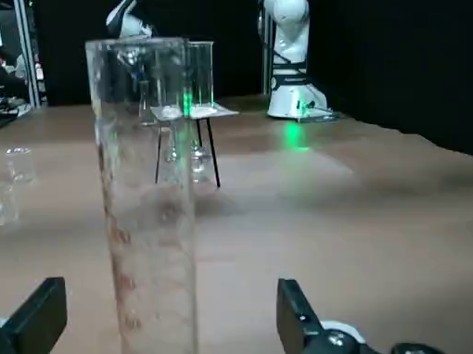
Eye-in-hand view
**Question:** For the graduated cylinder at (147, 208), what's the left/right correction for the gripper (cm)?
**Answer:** 0.6 cm to the left.

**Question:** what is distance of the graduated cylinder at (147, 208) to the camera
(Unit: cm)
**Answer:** 11.8 cm.

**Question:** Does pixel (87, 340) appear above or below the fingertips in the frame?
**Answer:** Below.

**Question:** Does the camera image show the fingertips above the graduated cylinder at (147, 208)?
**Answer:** No.

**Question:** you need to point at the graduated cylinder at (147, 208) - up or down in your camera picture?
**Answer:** Up.

